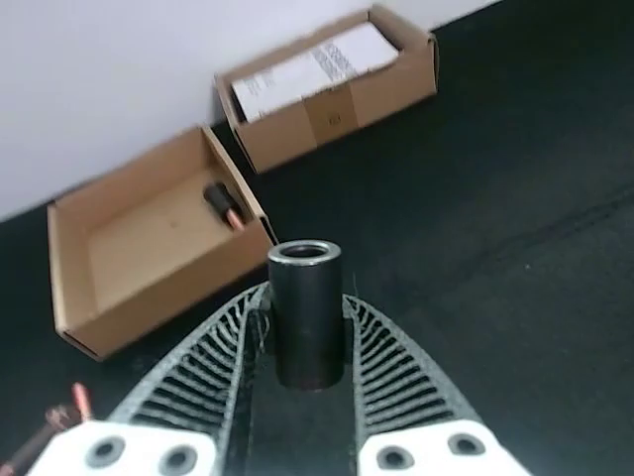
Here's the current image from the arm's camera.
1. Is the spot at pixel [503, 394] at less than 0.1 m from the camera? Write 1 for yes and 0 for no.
0
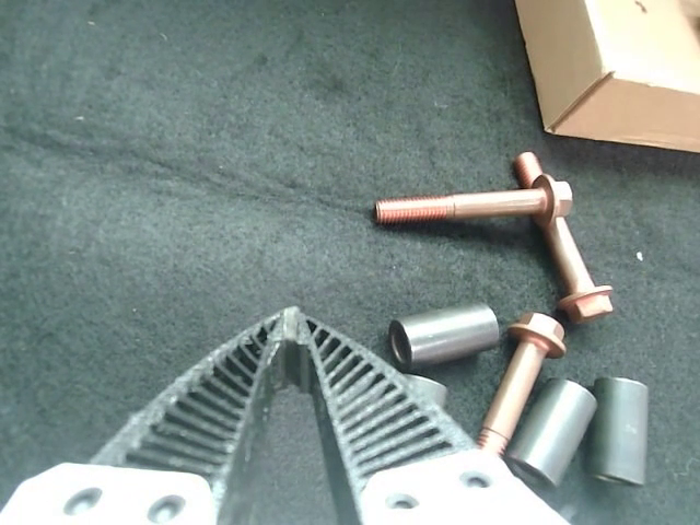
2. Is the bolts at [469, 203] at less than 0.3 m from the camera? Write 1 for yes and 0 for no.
1
